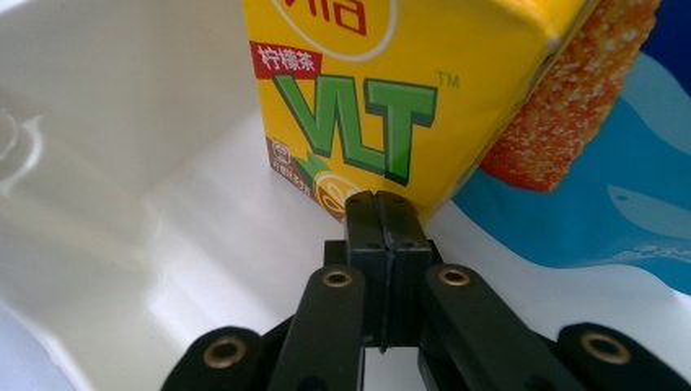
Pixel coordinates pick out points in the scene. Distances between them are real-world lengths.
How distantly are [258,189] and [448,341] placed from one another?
0.108 meters

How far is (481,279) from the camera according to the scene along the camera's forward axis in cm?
7.0

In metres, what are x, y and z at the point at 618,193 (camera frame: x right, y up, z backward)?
(0.076, 0.001, -0.097)

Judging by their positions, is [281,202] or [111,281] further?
[281,202]

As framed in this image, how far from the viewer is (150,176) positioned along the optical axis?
0.138 meters

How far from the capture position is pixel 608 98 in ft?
0.270

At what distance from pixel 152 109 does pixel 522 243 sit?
0.472 ft

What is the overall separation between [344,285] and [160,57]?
0.095 m

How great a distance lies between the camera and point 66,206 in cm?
9.9

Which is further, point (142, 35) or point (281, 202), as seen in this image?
point (281, 202)

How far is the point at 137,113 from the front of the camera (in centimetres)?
11.6

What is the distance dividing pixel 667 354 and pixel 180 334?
0.590 feet

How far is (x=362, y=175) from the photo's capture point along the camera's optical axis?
90 mm

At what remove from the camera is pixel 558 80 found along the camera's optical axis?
8.7 centimetres

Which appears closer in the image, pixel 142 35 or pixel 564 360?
pixel 564 360

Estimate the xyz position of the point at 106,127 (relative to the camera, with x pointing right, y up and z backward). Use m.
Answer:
(-0.075, 0.021, -0.111)

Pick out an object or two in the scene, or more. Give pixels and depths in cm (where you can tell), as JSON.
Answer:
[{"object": "yellow lemon tea carton", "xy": [391, 90]}, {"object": "white tray", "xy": [123, 163], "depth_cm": 12.3}, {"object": "blue pouch", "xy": [602, 212], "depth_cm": 10.5}]

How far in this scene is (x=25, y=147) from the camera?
87 millimetres
